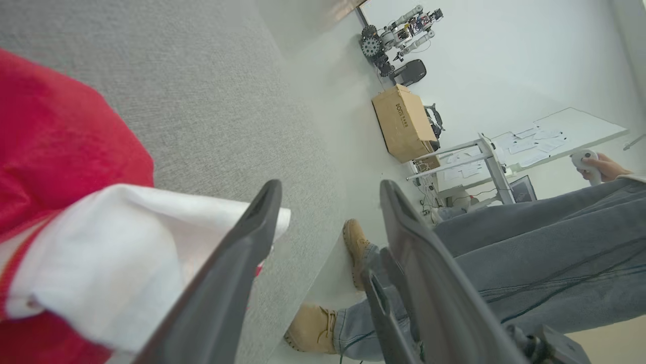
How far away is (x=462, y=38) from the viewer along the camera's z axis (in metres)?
3.090

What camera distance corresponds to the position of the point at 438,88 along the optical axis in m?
3.368

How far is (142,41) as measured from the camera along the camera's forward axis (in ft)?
0.610

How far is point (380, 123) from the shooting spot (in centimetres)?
222.6

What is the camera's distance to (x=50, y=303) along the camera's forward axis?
0.227 feet

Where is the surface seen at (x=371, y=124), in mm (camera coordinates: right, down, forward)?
(430, -437, 2150)

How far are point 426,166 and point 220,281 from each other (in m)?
2.994

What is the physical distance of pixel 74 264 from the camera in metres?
0.078

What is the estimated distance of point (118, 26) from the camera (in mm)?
173

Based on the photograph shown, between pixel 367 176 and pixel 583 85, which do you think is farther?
pixel 583 85

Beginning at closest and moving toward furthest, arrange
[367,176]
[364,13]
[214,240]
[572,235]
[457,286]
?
[457,286], [214,240], [572,235], [367,176], [364,13]

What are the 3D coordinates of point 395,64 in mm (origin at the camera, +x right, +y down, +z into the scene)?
(1022, -1533, 3429)

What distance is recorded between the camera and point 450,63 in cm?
323.0

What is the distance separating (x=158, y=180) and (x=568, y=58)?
409.8cm

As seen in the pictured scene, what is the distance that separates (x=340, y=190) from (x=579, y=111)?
12.404ft

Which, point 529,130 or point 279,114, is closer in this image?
point 279,114

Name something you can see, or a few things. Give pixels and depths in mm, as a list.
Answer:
- cardboard box (404,124): 2070 mm

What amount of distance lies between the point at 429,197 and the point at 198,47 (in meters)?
2.780
